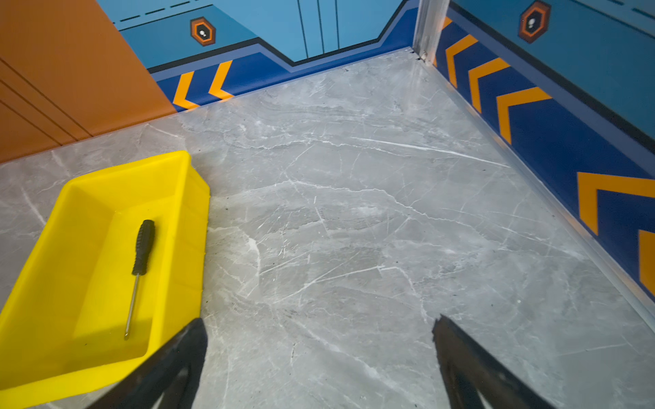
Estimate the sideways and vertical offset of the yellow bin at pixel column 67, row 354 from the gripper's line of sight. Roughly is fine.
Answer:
left 30 cm; down 19 cm
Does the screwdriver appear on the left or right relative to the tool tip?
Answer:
left
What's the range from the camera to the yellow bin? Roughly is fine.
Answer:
about 27 cm
